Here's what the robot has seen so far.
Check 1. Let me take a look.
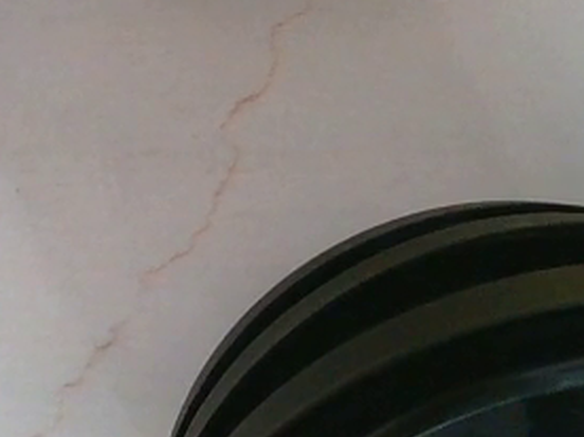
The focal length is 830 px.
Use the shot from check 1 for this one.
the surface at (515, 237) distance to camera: 0.087 m
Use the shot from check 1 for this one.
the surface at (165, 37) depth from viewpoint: 0.176 m
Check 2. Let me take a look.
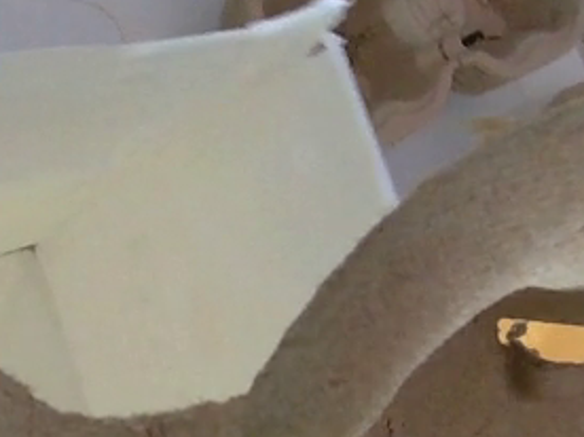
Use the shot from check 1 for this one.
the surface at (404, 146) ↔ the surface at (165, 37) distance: 0.054 m
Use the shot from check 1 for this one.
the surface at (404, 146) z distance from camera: 0.173 m
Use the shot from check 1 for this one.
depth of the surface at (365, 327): 0.084 m
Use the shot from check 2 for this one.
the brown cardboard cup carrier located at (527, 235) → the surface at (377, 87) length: 0.382 m
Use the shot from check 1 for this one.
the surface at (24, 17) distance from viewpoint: 0.176 m
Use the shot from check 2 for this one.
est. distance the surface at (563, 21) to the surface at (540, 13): 0.013 m
